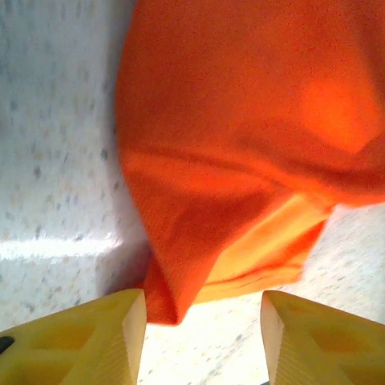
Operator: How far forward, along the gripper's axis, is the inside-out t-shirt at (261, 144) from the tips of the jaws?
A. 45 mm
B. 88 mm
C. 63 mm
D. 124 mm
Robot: B
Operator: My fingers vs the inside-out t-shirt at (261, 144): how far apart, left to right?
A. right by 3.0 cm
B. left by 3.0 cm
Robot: A
